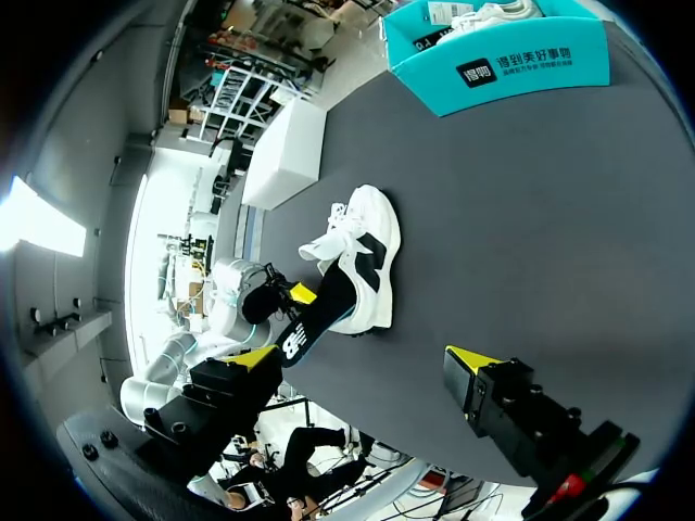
Prompt: What's the depth of the spot at pixel (357,376) in this frame?
A) 31cm B) 48cm
Response: B

Prompt: From where the camera sits, does the spot at pixel (317,229) lie nearer than the spot at pixel (469,318)?
A) No B) Yes
Response: A

Prompt: Calculate the distance from the spot at pixel (297,105) to the spot at pixel (469,318).
A) 164cm B) 77cm
Response: B

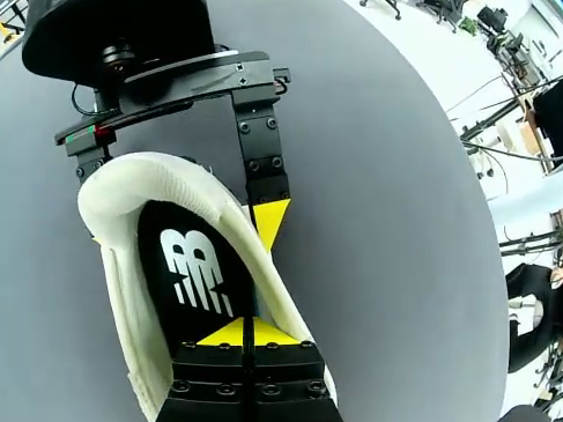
Prompt: What's the depth of the spot at pixel (91,399) in this frame?
A) 22cm B) 75cm C) 12cm D) 40cm
Response: C

Prompt: From where the camera sits, does the spot at pixel (360,43) lie nearer than the spot at pixel (290,116)?
A) Yes B) No
Response: B

Prompt: Calculate the distance from the spot at pixel (400,208) to the spot at pixel (187,82).
A) 92cm B) 33cm C) 55cm D) 20cm
Response: D

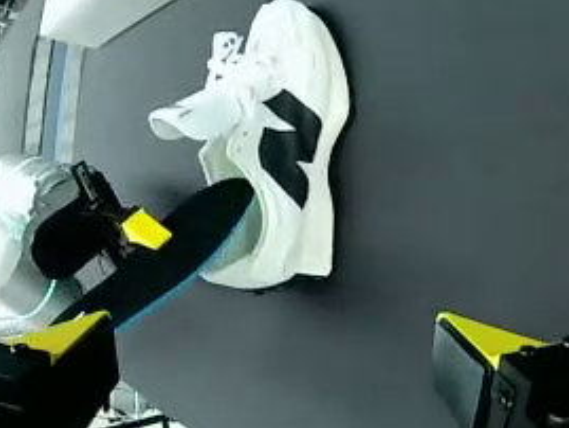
Prompt: What's the depth of the spot at pixel (468,34) in this frame?
A) 22cm B) 14cm C) 10cm D) 33cm
Response: D

Prompt: From where the camera sits, does the spot at pixel (267,172) lie nearer than the spot at pixel (521,94)?
A) Yes B) No
Response: B

Prompt: Calculate the distance from the spot at pixel (347,18) to the spot at pixel (468,34).
A) 13cm B) 9cm C) 6cm
Response: A

